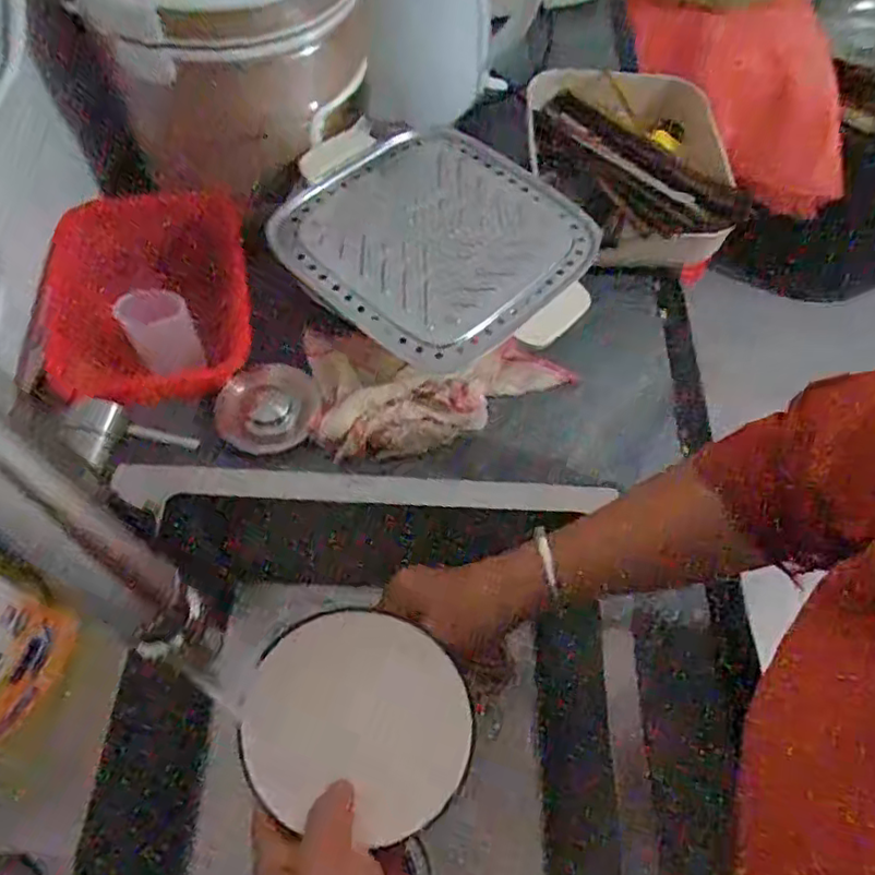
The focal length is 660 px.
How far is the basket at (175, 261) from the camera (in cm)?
51.7
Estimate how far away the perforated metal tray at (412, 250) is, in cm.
55.2
